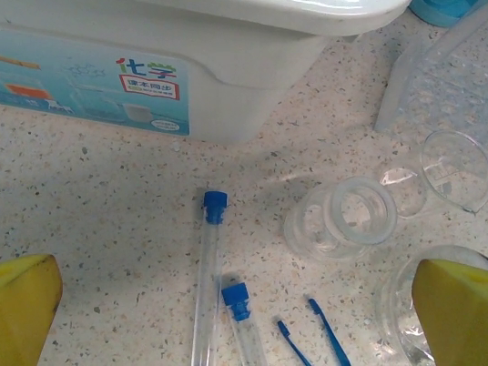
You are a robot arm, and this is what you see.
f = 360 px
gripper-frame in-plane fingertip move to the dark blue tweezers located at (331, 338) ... 60 millimeters right, then 132 millimeters down
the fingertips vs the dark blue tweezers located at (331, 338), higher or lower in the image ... higher
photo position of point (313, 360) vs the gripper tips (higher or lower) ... lower
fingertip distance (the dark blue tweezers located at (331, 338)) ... 162 millimeters
